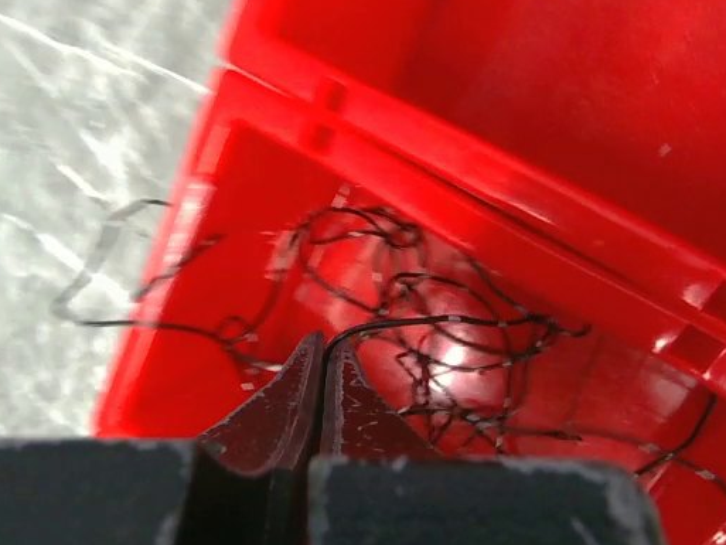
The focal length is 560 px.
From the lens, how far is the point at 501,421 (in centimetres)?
19.5

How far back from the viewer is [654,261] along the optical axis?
10.2 cm

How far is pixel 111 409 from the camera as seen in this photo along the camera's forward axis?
0.17 meters

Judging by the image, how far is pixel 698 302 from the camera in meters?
0.10

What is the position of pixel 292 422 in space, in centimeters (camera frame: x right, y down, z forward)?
(-1.1, 2.4, 8.6)

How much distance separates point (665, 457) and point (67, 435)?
11.49 inches

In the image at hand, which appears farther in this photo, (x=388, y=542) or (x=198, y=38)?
(x=198, y=38)

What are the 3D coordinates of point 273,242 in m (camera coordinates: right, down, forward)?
(-0.028, -0.009, 0.174)

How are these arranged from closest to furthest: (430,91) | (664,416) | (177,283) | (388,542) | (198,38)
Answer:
(388,542), (177,283), (664,416), (430,91), (198,38)

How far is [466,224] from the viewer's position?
0.12 m

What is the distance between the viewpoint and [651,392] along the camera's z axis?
17.3 cm

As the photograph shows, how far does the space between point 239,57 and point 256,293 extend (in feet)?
0.25

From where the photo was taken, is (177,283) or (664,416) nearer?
(177,283)

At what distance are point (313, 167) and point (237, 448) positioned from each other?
0.11 metres

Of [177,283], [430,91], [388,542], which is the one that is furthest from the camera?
[430,91]

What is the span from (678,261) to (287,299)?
0.449 ft

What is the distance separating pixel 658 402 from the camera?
0.17 meters

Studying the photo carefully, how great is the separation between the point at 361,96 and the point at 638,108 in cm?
9.6

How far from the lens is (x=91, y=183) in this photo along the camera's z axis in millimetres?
270

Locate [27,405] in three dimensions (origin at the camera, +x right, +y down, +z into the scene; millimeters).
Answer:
(-195, 77, 314)

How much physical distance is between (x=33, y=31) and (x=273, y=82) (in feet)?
0.72

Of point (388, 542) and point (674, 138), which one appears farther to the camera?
point (674, 138)

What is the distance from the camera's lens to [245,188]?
5.88 inches
